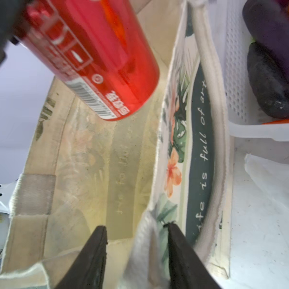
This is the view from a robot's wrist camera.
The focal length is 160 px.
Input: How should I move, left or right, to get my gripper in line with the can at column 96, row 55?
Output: It's left for the can at column 96, row 55.
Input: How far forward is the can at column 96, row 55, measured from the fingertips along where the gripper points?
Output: Still 3.3 centimetres.
